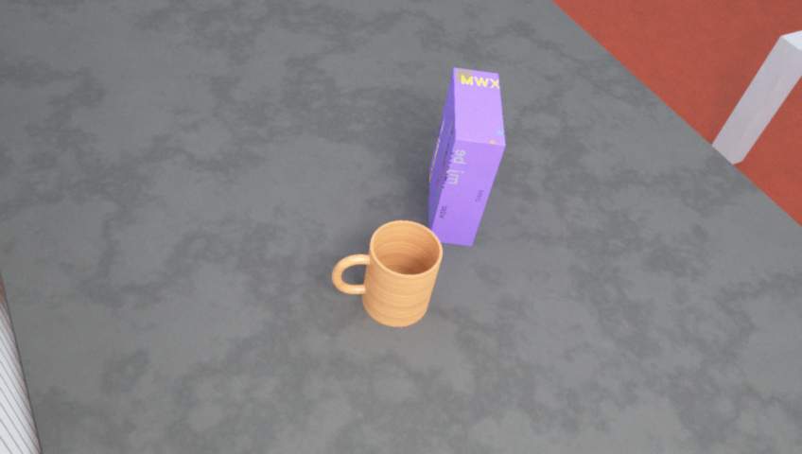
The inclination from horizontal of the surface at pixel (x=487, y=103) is 0°.
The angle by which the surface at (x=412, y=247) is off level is 90°.
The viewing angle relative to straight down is 42°.
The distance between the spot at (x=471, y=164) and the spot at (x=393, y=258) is 0.137 m.
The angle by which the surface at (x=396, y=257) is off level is 90°.
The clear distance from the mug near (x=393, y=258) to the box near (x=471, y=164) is 0.060 m.
